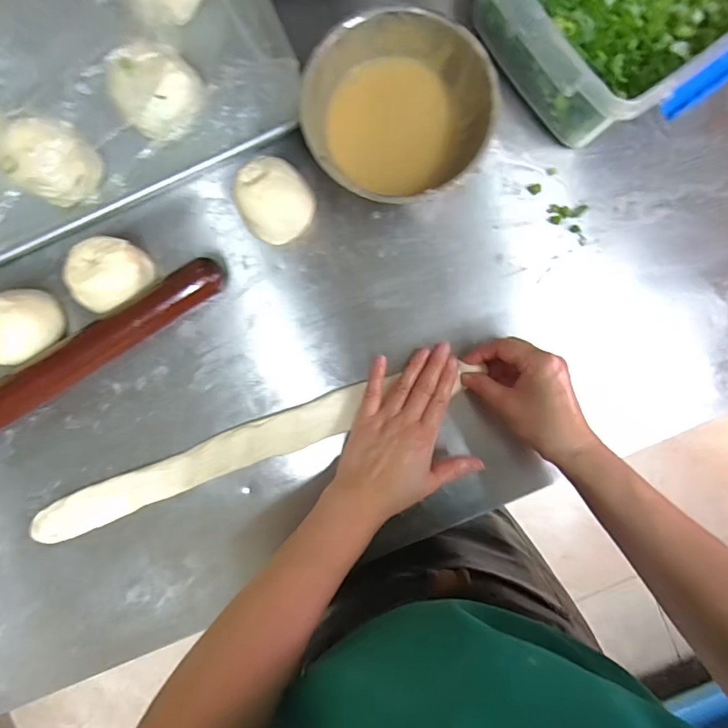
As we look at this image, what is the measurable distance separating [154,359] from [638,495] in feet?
1.466

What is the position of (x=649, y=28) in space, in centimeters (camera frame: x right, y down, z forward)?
(27.0, -31.8, 43.4)

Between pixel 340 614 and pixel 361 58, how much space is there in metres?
0.522

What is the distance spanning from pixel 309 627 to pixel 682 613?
0.271m

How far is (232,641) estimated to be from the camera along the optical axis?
30.0 centimetres

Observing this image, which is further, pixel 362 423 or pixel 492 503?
pixel 492 503

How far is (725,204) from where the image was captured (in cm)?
47.4

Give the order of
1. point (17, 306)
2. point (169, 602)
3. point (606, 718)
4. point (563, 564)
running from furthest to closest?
point (563, 564), point (169, 602), point (17, 306), point (606, 718)

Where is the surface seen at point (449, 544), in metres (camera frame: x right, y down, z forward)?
(0.093, 0.198, 0.501)

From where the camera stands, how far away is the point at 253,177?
1.377ft

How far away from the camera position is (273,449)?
0.451m

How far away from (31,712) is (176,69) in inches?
67.76

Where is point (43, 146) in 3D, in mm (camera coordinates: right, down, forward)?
(-270, -183, 377)

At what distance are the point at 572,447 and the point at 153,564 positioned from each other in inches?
16.43

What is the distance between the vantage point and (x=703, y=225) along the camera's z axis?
0.474 metres

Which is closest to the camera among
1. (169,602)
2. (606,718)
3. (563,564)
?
(606,718)

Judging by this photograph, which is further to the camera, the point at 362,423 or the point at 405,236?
the point at 405,236

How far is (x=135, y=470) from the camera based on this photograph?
1.477ft

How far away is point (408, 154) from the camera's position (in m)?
0.458

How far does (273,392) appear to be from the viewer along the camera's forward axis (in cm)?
46.3

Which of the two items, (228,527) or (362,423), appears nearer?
(362,423)

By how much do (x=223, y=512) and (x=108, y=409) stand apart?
0.513ft

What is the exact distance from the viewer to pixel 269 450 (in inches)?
17.77
